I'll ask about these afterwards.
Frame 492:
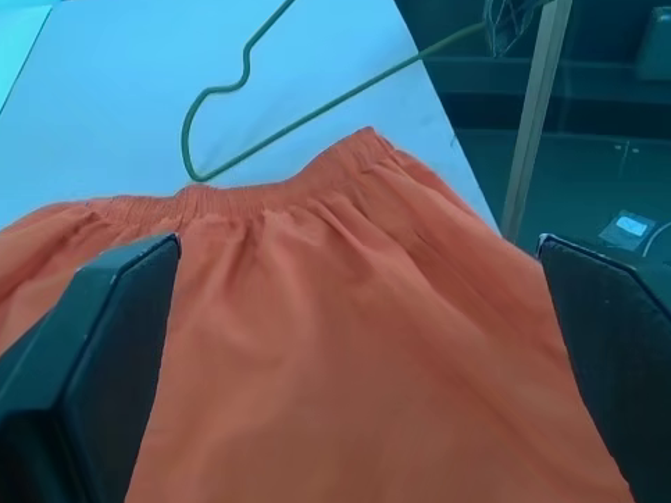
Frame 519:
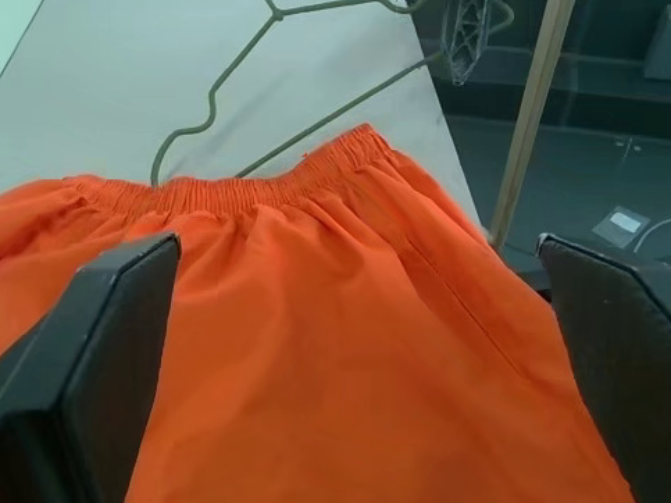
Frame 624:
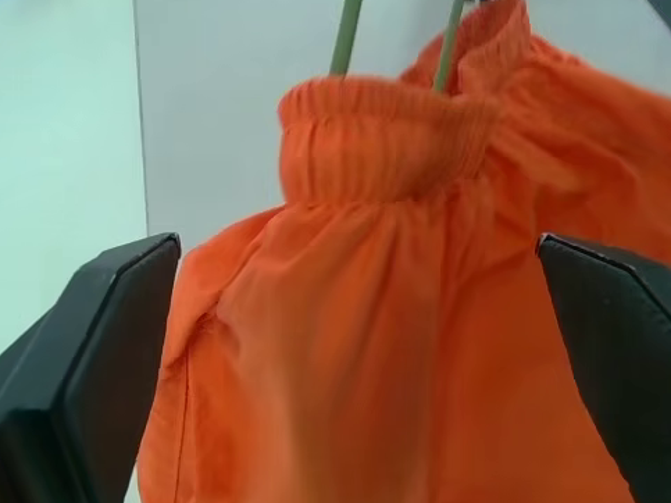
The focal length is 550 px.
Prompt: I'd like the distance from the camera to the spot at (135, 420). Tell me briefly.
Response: Roughly 0.078m.

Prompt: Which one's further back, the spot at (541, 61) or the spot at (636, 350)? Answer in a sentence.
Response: The spot at (541, 61) is the more distant one.

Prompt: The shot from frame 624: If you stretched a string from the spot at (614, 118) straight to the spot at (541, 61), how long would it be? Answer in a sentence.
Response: The distance is about 0.048m.

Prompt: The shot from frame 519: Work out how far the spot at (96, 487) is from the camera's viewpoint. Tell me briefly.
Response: Somewhere near 0.068m.

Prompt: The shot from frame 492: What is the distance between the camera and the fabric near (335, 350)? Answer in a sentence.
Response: It's 0.271m away.

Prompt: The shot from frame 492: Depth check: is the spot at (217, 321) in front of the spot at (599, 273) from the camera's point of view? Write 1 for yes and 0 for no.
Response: 0

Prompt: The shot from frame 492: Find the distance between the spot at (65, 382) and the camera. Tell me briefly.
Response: About 0.061m from the camera.

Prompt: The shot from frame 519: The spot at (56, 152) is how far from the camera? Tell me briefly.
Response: Depth: 0.410m.

